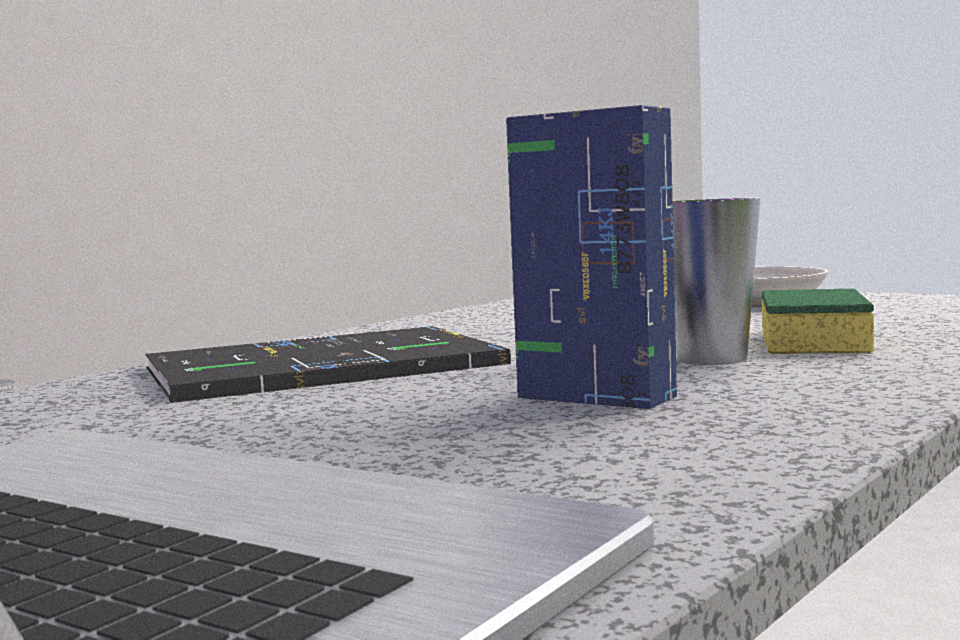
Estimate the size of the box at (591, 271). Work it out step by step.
Physical size ≈ 17.0 cm
Edges: (588, 110), (595, 404)
Apparent size = sqrt((595 - 588)^2 + (404 - 110)^2) = 294 px
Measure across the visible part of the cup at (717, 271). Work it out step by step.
Physical size ≈ 11.5 cm
Edges: (717, 199), (717, 364)
Apparent size = 364 - 199 = 165 px
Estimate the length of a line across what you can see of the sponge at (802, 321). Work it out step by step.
Physical size ≈ 7.7 cm
Edges: (762, 322), (873, 320)
Apparent size = sqrt((873 - 762)^2 + (322 - 320)^2) = 111 px
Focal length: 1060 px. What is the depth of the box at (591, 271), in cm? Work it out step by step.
Depth = focal length * physical size / apparent size = 1060 * 17.0 / 294 = 61.3 cm
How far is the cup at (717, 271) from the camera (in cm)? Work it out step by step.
Depth = focal length * physical size / apparent size = 1060 * 11.5 / 165 = 73.9 cm
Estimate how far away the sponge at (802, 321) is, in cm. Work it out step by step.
Depth = focal length * physical size / apparent size = 1060 * 7.7 / 111 = 73.5 cm
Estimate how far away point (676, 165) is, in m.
5.929
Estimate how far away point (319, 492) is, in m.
0.421
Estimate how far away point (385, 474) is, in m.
0.444
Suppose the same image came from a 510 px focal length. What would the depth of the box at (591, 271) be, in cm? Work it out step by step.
Depth = focal length * physical size / apparent size = 510 * 17.0 / 294 = 29.5 cm
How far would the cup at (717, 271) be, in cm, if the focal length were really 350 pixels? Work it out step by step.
Depth = focal length * physical size / apparent size = 350 * 11.5 / 165 = 24.4 cm
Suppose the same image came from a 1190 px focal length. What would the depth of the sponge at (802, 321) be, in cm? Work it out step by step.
Depth = focal length * physical size / apparent size = 1190 * 7.7 / 111 = 82.5 cm
